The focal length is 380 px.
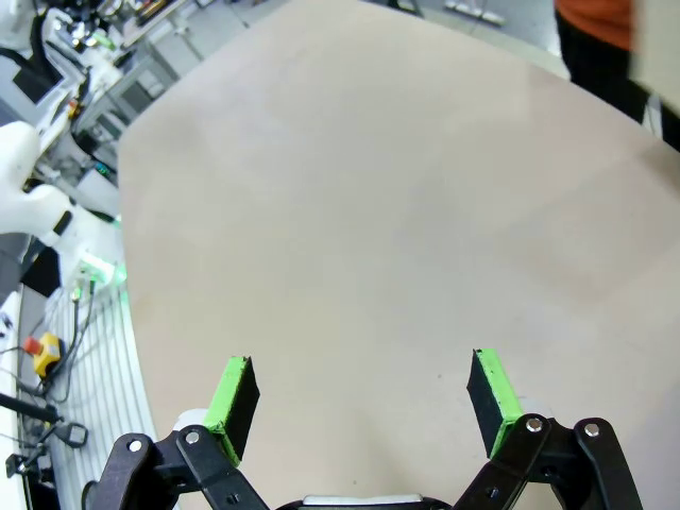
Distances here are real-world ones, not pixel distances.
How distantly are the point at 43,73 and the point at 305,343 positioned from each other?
3.065 metres

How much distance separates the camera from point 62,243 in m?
0.663

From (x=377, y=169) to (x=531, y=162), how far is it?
6.36 inches

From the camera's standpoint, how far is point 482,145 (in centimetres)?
36.4

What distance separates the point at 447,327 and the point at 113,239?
2.473 feet

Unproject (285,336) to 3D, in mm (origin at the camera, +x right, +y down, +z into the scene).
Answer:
(-51, 67, 355)

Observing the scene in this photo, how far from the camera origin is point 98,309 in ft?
2.448

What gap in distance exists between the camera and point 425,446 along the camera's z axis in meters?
0.259

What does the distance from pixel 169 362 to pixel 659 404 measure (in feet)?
1.546

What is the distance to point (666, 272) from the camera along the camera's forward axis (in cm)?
23.1

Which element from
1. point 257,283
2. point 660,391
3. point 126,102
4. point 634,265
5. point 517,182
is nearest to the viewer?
point 660,391

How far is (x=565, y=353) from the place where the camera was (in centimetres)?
24.6

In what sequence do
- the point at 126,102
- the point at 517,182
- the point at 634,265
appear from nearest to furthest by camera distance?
the point at 634,265 → the point at 517,182 → the point at 126,102

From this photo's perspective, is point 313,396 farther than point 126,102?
No

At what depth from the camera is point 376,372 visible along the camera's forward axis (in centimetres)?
30.3

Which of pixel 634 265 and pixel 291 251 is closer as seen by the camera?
pixel 634 265

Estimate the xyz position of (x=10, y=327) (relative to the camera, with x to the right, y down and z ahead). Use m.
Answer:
(-0.828, 0.159, 0.704)

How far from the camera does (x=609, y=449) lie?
71mm

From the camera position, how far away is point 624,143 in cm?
29.4

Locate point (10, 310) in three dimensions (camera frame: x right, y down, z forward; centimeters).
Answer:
(-88.3, 12.4, 75.6)

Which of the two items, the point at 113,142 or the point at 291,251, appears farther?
the point at 113,142

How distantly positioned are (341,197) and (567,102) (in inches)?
10.82

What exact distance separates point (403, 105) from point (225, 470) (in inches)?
17.59
